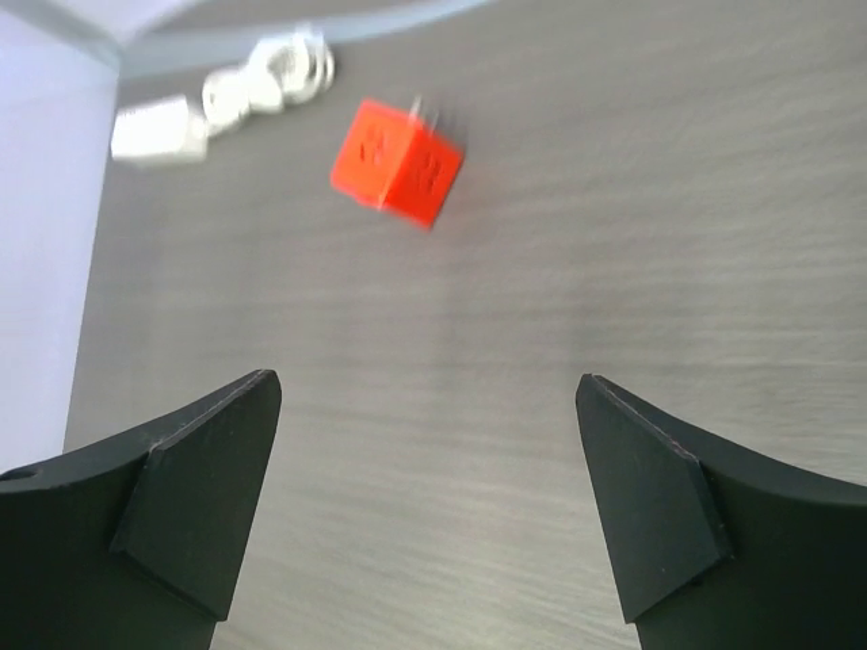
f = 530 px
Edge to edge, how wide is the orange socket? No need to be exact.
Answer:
8 centimetres
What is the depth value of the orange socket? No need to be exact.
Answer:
That's 34 centimetres.
